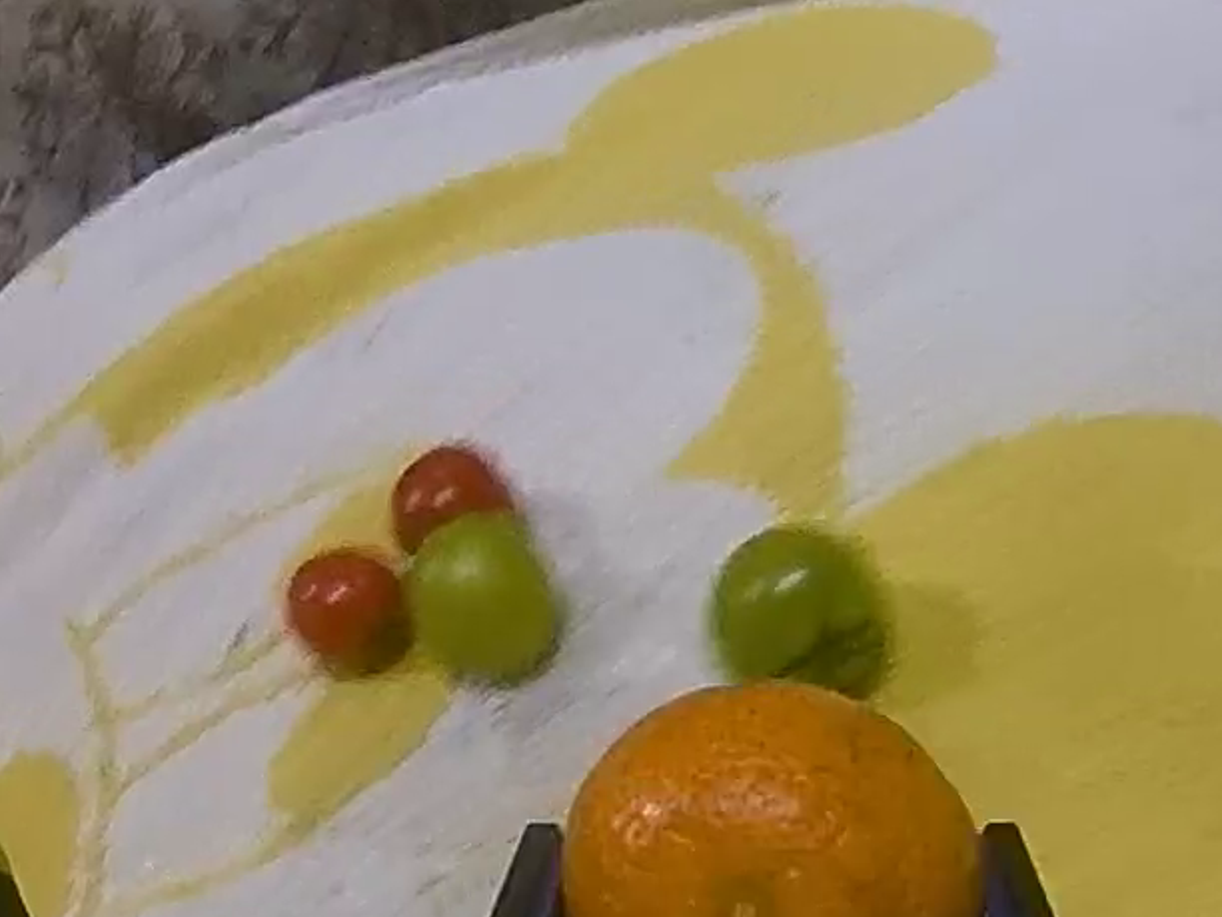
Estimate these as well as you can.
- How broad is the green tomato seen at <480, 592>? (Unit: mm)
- Looks like 27 mm.
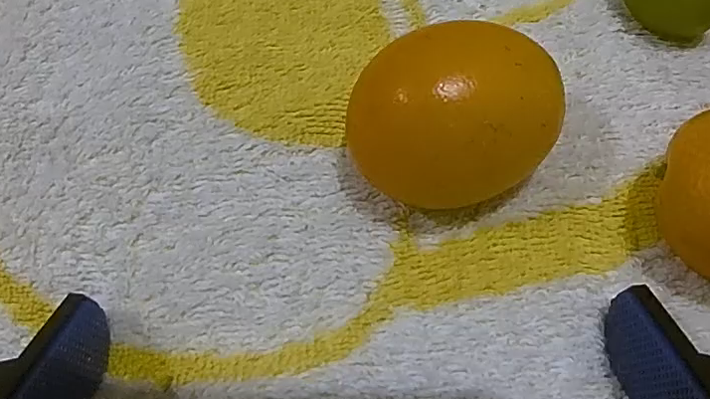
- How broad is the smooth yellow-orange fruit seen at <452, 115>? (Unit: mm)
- Looks like 42 mm.
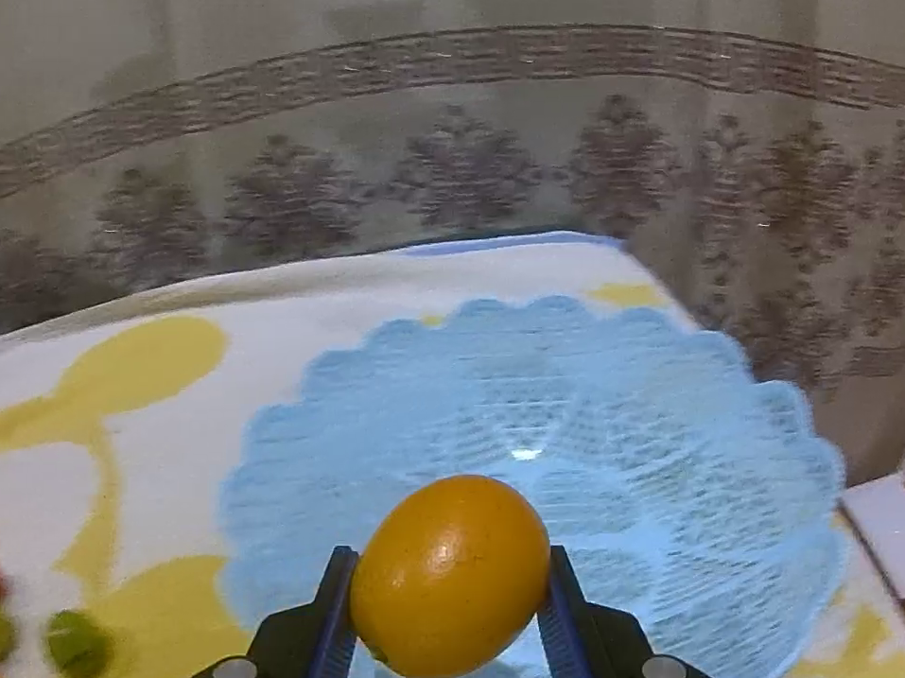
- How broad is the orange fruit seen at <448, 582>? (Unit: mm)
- Looks like 33 mm.
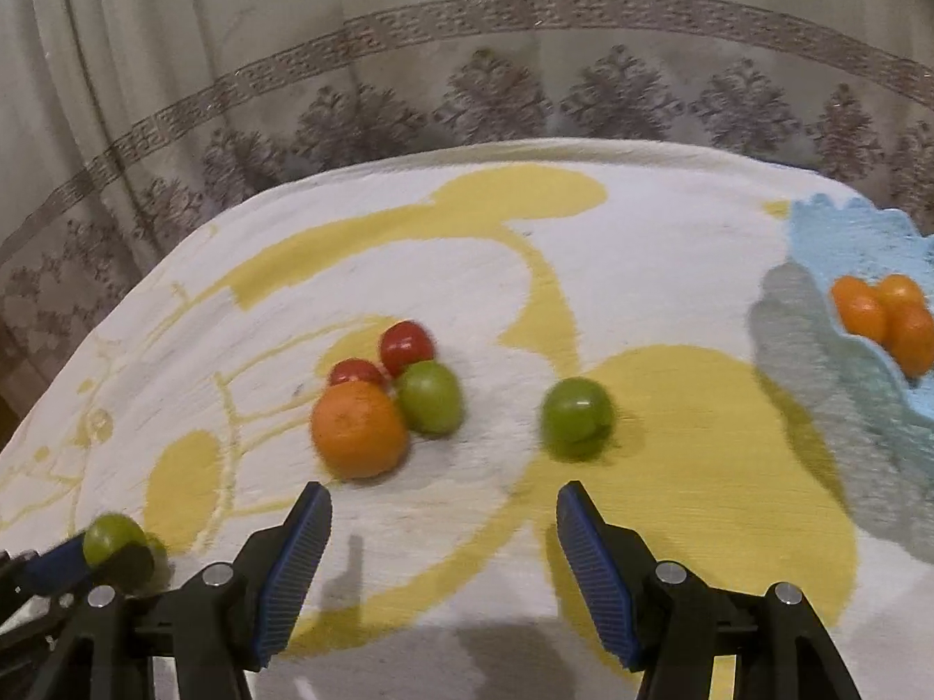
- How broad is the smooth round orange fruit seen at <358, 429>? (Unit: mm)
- Looks like 36 mm.
